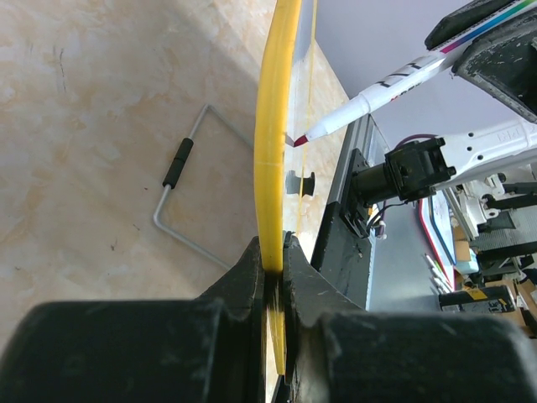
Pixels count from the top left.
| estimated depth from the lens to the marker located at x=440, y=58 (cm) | 13.4 |
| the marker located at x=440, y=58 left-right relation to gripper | right |
